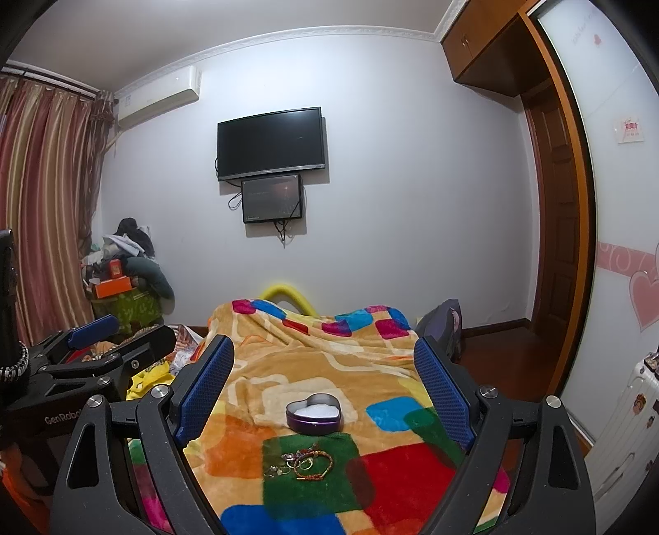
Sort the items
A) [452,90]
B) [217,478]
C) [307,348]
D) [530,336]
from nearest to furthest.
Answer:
[217,478]
[307,348]
[452,90]
[530,336]

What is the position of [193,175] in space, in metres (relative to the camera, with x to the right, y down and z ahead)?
(-0.917, -0.696, 1.569)

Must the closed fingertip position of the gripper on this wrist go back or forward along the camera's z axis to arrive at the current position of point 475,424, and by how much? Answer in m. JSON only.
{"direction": "back", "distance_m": 0.060}

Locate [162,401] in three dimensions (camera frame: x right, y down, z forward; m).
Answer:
(-0.060, 0.049, 0.073)

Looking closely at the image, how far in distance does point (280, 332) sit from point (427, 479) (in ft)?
2.222

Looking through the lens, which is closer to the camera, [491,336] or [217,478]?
[217,478]

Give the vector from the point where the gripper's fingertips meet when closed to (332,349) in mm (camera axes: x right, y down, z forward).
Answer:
(36, 214, 672)

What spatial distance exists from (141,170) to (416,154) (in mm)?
2101

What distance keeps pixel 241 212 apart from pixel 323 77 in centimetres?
112.7

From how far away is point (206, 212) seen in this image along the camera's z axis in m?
1.616

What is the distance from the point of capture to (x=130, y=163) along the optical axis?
5.093 ft

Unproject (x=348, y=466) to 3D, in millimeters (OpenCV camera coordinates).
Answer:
(40, 279, 287)

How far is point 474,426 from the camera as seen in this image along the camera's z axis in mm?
68

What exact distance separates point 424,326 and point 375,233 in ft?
2.276

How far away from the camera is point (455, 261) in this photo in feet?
5.302

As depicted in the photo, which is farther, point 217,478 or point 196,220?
point 196,220

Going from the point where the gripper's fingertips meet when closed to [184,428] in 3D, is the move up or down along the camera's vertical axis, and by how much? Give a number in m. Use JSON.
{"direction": "down", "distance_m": 0.019}

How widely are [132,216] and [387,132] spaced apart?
80.93 inches

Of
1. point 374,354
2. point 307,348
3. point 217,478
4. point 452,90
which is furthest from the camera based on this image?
point 452,90

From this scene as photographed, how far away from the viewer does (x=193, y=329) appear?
112.3cm

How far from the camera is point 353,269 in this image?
1.654 m

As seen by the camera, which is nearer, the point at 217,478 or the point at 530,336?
the point at 217,478

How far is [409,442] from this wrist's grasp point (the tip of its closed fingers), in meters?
0.322

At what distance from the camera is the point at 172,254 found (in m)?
1.679

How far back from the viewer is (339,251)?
5.364 feet

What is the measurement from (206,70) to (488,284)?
2791mm

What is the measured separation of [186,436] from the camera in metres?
0.068
